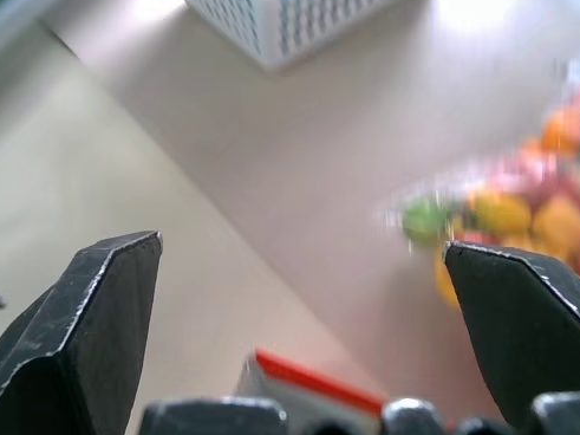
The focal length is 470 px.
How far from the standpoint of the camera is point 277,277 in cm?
32.1

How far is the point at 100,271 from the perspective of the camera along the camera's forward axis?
0.069m

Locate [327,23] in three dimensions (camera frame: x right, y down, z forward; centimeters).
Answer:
(3.3, -17.1, 41.5)

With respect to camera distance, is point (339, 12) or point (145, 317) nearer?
point (145, 317)

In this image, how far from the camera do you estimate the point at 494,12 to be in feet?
1.531

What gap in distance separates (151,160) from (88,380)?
1.107ft

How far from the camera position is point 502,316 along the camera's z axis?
3.23 inches

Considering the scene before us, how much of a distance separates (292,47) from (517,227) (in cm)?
24.2

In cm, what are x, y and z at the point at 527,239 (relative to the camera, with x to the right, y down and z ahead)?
(13.4, 1.2, 26.8)

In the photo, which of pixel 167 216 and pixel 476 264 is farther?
pixel 167 216

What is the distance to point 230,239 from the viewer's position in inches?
13.29

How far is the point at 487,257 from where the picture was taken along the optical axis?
0.088 m

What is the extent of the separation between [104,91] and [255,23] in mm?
152

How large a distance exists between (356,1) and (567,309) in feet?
1.346

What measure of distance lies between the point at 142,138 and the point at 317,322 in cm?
21.4

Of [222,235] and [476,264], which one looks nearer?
[476,264]

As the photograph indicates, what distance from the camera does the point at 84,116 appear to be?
1.327ft

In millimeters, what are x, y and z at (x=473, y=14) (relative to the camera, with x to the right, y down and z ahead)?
(178, -198, 465)

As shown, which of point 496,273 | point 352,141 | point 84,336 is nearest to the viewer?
point 84,336

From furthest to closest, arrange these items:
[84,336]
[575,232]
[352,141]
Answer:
[352,141] > [575,232] > [84,336]

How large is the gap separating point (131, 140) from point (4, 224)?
119 mm

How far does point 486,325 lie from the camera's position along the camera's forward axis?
8.8 cm

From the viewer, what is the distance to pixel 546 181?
0.279 meters
